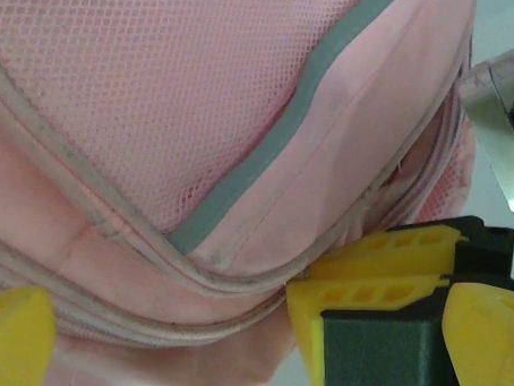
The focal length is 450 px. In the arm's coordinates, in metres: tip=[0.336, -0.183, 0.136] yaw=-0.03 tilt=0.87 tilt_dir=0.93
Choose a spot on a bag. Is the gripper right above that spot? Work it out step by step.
Bag: at (101, 159)
Spot straight below the gripper: (152, 288)
Error right in the image ≈ -0.024 m
Error up in the image ≈ 0.034 m
Image right, in the arm's axes = (cos(yaw), sin(yaw)) = (cos(-0.03), sin(-0.03)) = (1.000, -0.030)
Image up, in the arm's axes = (-sin(yaw), cos(yaw)) = (0.030, 1.000)
Move = error right × image right + error up × image up = -0.024 × (1.000, -0.030) + 0.034 × (0.030, 1.000) = (-0.023, 0.035) m
Target = tip + move = (0.336, -0.183) + (-0.023, 0.035) = (0.313, -0.148) m
Distance to move = √((-0.023)² + 0.035²) = 0.042 m
Lined up (within 0.02 m)? 0.042 ≥ 0.02, so no
